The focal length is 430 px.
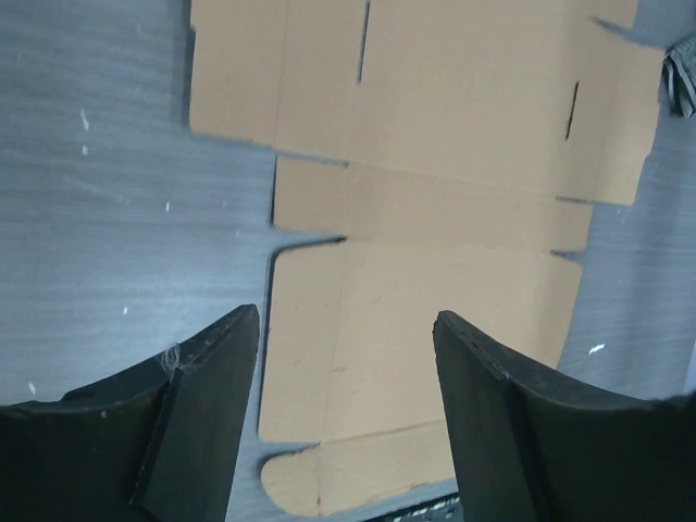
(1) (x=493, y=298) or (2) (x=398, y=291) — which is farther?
(1) (x=493, y=298)

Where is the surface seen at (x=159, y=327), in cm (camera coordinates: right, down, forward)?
(-12.9, 4.4, 28.9)

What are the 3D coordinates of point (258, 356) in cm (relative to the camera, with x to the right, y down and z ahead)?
(-6.9, 7.2, 32.7)

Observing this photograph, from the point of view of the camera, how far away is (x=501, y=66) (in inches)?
15.32

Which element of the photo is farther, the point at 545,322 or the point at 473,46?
the point at 545,322

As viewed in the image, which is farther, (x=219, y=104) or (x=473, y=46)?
(x=473, y=46)

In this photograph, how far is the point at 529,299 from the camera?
46.8 centimetres

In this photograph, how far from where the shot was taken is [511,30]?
0.387 metres

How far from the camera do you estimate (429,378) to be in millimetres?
418

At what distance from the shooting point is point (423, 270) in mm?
389

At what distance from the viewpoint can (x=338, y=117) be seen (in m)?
0.323

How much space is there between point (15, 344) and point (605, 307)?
23.78 inches

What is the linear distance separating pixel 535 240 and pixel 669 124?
27.0 centimetres

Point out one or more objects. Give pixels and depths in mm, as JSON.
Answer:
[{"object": "paper box", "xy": [435, 185], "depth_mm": 377}]

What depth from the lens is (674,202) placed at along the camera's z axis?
0.579m

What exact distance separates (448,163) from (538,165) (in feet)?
0.395

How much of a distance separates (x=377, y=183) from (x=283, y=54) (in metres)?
0.119

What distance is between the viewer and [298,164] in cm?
31.5
